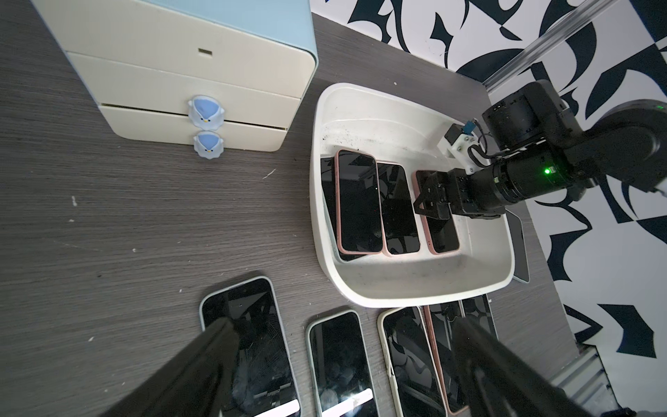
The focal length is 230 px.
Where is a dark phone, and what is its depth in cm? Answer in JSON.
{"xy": [401, 238], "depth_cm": 37.1}
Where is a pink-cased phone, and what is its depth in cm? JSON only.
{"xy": [339, 242], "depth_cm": 31.5}
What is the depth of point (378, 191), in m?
0.369
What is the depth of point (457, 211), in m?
0.332
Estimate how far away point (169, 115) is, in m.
0.229
